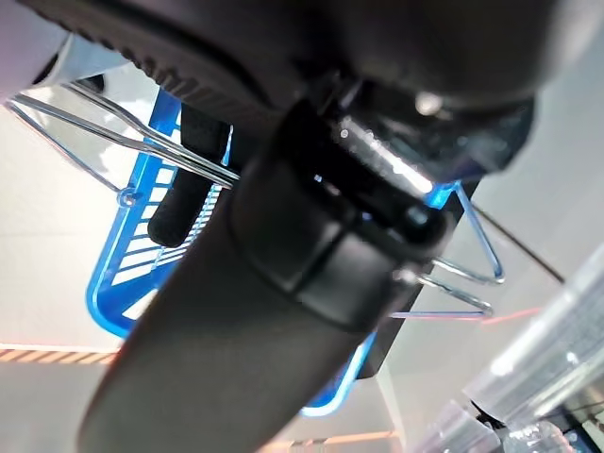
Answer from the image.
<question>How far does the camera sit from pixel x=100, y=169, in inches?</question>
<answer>21.8in</answer>
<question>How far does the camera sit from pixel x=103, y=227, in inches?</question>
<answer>25.3in</answer>
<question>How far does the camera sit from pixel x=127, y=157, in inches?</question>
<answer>21.5in</answer>
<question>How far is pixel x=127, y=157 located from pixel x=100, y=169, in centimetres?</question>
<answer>6.3cm</answer>
